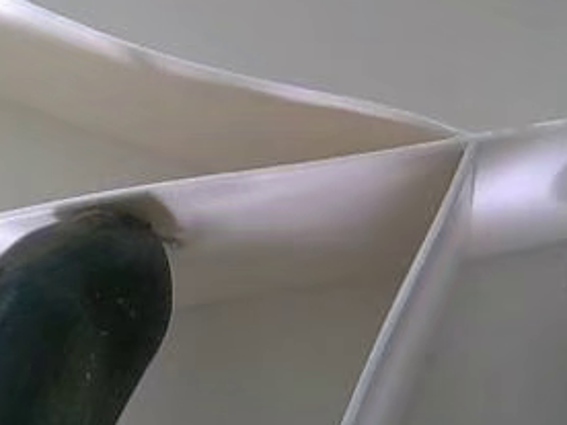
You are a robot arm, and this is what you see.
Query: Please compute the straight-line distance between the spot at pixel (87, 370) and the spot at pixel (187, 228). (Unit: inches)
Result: 1.0 inches
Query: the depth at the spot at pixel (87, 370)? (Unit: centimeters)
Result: 7.7 centimeters
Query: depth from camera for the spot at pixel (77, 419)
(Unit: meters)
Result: 0.074 meters
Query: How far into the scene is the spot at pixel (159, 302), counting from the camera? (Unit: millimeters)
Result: 96 millimeters
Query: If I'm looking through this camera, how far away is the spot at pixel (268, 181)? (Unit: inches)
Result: 3.6 inches
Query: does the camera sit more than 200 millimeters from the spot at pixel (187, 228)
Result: Nope
